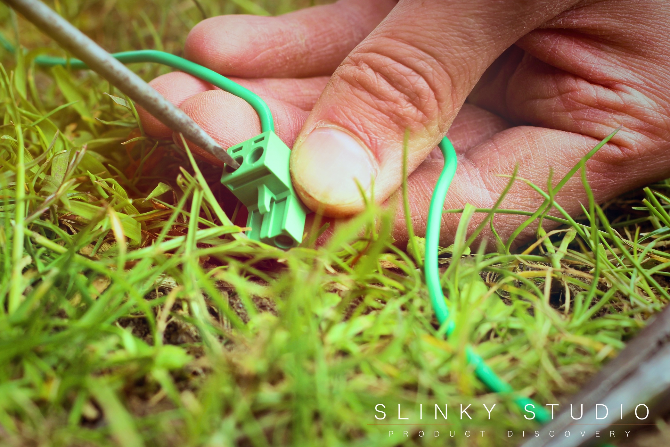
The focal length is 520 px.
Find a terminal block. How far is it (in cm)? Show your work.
Position in the image: (266, 191)
Opposite edges: (249, 139), (286, 248)
Span in pixels = sqrt((286 - 249)^2 + (248 - 139)^2) = 115 px
Real span ≈ 2.0 cm
Depth = focal length * real span / span in pixels = 520 * 2.0 / 115 = 9.0 cm
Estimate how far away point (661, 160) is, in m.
0.10
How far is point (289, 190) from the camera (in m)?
0.09
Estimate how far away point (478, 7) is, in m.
0.09
